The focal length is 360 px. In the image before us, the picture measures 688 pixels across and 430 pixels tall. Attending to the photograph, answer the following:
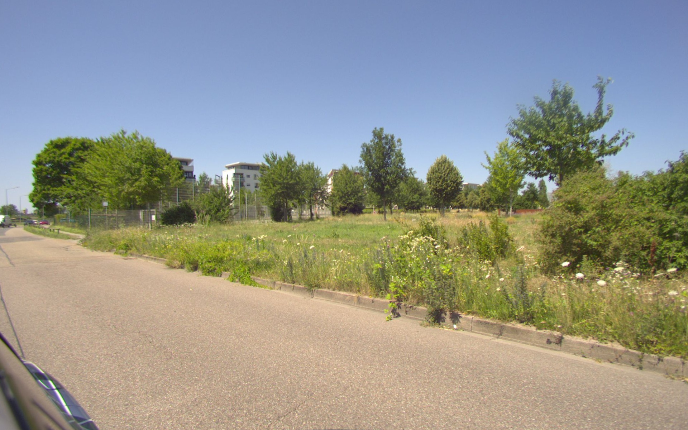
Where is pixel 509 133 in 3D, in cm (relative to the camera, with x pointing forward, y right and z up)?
(1284, 615, 279)

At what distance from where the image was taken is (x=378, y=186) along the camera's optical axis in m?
34.9

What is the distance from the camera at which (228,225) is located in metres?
31.6

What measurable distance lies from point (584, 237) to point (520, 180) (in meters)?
26.7

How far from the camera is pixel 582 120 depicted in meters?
11.5

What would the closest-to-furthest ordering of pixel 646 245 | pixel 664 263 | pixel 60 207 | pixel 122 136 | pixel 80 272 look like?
pixel 646 245 < pixel 664 263 < pixel 80 272 < pixel 122 136 < pixel 60 207

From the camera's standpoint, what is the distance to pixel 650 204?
6.49 m

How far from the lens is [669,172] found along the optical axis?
698cm

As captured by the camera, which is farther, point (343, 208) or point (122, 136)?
point (343, 208)

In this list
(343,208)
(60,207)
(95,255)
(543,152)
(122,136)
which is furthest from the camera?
(343,208)

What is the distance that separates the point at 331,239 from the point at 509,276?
10990mm

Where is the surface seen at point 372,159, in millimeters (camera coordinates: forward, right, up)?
(35040, 3347, 5198)

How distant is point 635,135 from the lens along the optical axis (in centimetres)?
1006

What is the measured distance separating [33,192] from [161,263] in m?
61.4

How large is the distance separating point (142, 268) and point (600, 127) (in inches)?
587

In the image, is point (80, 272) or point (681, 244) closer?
point (681, 244)

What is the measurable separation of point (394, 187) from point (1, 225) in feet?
275

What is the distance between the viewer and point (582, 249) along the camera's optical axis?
6019 mm

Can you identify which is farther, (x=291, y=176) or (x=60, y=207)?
(x=60, y=207)

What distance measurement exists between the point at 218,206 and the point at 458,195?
29.3 meters

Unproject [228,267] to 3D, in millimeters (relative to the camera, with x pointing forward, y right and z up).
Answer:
(9082, -2796, -1329)

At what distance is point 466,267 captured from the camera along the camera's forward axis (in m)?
5.89

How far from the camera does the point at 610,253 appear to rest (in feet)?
19.5
